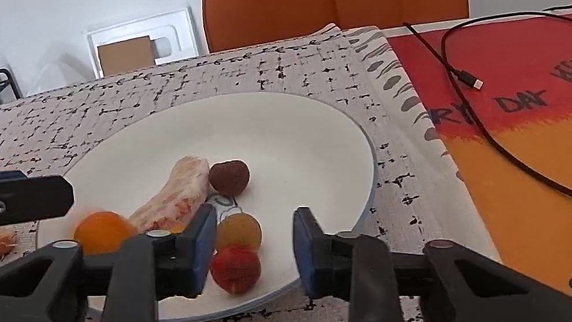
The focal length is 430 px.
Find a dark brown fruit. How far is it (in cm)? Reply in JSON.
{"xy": [229, 177], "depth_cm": 26.6}
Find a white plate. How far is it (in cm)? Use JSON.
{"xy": [305, 154], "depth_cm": 27.7}
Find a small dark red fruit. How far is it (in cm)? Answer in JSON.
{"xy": [235, 266], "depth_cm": 18.3}
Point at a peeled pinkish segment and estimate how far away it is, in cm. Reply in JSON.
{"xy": [184, 193], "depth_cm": 25.4}
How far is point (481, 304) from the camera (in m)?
0.060
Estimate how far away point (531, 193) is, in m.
0.224
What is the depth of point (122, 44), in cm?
171.4
